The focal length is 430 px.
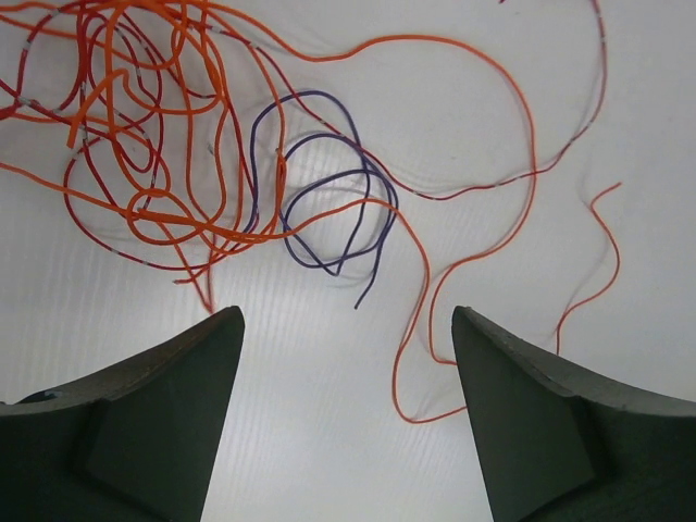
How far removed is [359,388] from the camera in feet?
0.919

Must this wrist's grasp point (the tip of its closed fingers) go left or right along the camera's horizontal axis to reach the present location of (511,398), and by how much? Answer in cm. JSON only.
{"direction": "right", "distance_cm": 3.9}

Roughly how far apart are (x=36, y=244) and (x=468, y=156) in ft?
0.737

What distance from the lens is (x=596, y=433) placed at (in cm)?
6.3

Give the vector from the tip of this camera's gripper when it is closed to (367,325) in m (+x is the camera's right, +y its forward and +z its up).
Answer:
(0.012, 0.116, -0.019)

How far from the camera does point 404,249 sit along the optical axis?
0.257 m

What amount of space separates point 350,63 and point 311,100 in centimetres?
2.7

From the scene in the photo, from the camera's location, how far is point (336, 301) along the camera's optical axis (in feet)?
0.824

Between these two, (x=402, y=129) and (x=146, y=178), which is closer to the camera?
(x=146, y=178)

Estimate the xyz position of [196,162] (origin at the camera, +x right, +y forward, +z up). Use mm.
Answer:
(-72, 198, 49)

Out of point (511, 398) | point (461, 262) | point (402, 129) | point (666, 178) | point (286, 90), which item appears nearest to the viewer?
point (511, 398)

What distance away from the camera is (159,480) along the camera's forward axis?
88 mm

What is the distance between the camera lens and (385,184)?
9.19 inches

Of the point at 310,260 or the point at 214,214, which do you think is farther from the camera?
the point at 310,260

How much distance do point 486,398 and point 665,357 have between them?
0.405m

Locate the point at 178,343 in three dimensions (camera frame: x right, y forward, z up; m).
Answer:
(-0.043, 0.108, -0.019)

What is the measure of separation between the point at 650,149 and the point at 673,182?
4.4 centimetres

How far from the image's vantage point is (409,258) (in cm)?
26.0

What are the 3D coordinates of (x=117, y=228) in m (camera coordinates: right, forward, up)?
(-0.107, 0.195, 0.018)

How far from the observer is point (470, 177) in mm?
257

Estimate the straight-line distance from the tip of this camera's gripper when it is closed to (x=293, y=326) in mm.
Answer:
103

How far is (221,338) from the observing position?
127 mm

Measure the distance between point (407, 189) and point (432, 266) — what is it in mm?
54

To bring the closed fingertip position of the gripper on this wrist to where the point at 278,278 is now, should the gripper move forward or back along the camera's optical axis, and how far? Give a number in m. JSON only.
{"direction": "forward", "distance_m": 0.083}

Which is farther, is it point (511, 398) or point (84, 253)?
point (84, 253)

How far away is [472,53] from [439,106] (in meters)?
0.033

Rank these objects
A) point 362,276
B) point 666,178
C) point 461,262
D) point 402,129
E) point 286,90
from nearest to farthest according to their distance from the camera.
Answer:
point 286,90 → point 402,129 → point 362,276 → point 461,262 → point 666,178
